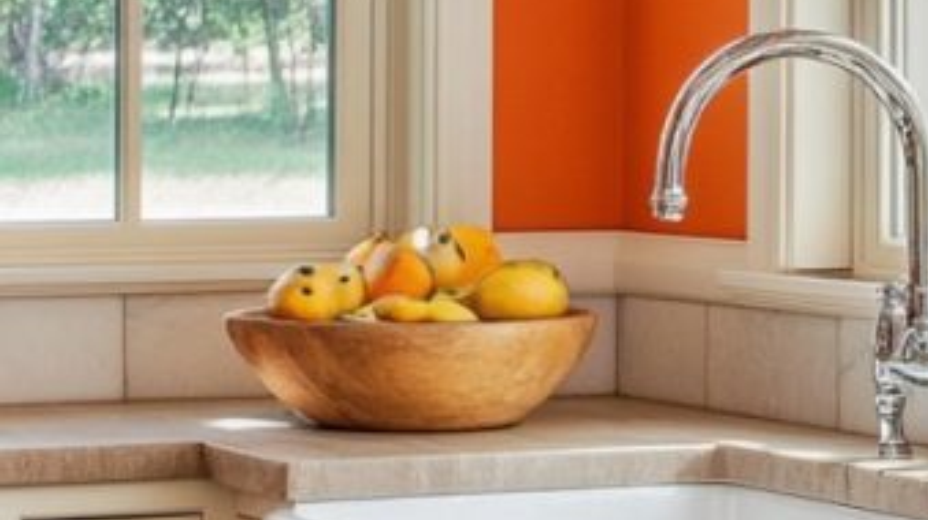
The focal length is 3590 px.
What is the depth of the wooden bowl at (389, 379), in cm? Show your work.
Edge pixels: (226, 338), (591, 338)
Real size ~ 37.9 cm
Size in pixels = 591 - 226 = 365 px
Distance from the camera = focal length * real size / size in pixels = 3590 * 37.9 / 365 = 372.8 cm
